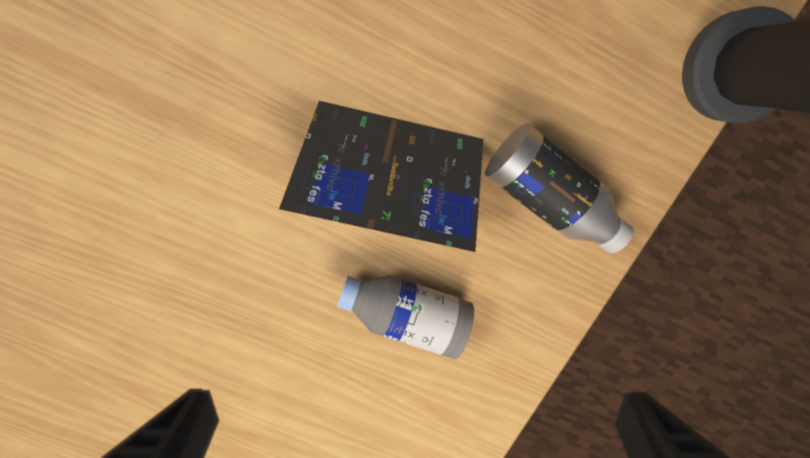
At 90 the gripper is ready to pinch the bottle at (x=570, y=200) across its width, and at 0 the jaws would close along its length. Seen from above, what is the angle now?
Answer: 37°
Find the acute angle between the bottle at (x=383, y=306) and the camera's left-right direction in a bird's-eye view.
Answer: 20°
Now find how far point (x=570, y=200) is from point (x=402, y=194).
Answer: 5 inches
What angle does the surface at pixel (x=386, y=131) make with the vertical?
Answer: 39°
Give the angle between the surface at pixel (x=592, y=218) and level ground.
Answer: 3°
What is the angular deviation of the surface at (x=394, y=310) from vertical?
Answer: 69°
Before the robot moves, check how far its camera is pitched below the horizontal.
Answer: 73°
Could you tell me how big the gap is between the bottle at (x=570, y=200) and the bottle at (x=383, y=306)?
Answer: 4 inches
